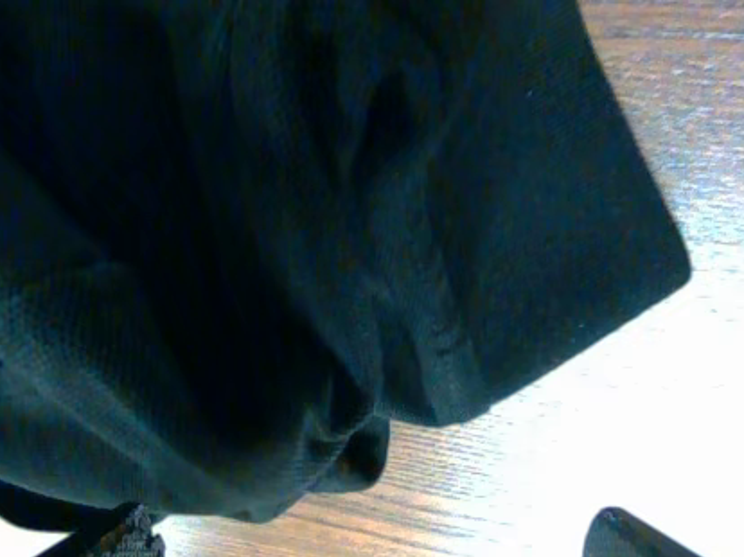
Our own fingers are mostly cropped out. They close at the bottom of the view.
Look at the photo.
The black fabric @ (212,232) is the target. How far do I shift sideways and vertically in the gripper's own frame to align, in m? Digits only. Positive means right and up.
[-0.04, 0.03]
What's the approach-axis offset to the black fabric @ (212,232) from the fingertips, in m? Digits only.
0.06
